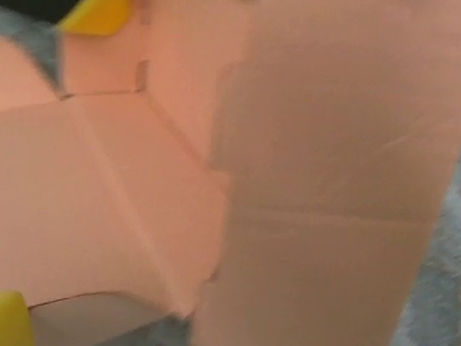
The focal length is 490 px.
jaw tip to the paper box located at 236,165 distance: 1.3 in
